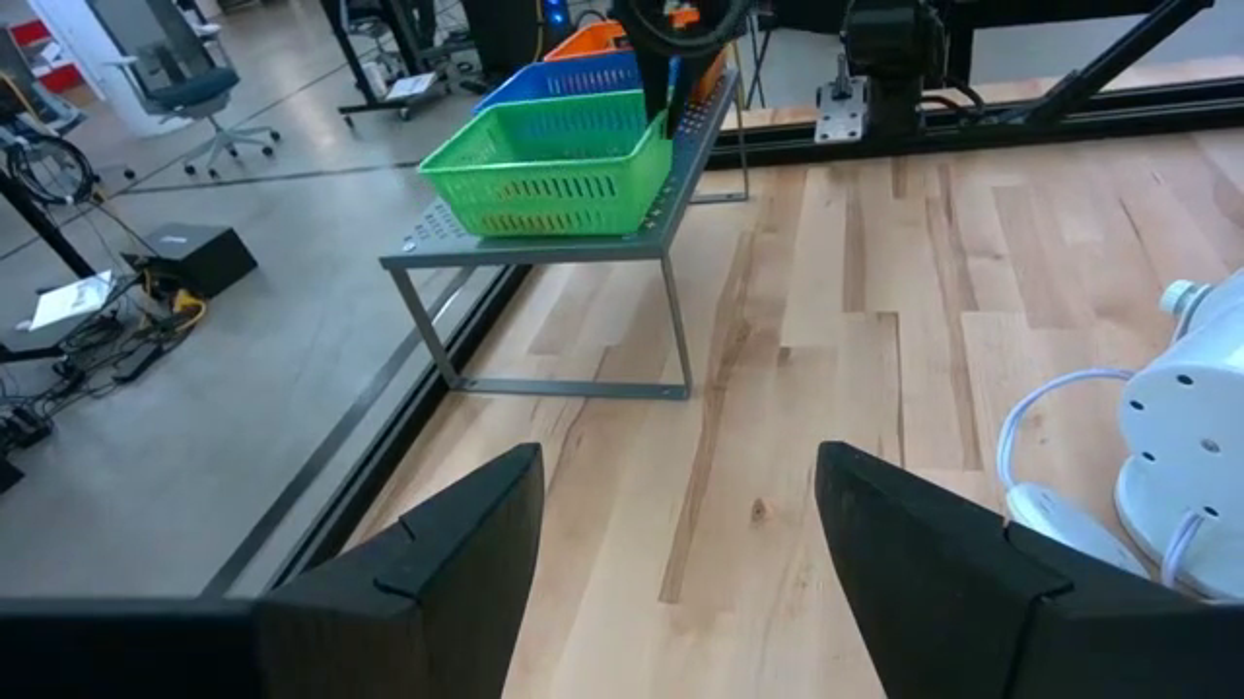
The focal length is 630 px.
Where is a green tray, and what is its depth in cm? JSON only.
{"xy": [551, 167], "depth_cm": 36.7}
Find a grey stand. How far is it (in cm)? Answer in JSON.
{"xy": [442, 245], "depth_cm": 44.6}
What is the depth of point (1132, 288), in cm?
45.5
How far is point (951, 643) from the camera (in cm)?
7.1
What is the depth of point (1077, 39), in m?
0.889
